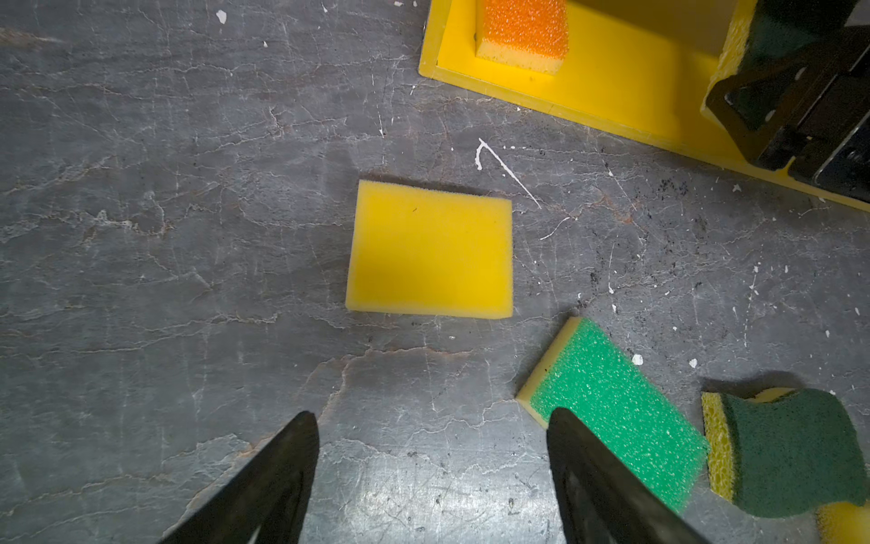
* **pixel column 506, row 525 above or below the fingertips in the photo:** Below.
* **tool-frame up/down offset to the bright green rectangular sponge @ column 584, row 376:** 0.06 m down.
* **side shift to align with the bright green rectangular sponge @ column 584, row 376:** 0.10 m right.
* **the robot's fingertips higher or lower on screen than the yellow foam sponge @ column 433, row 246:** Lower.
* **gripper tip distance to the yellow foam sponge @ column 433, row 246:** 0.10 m.
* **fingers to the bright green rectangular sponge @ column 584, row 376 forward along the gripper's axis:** 0.08 m.
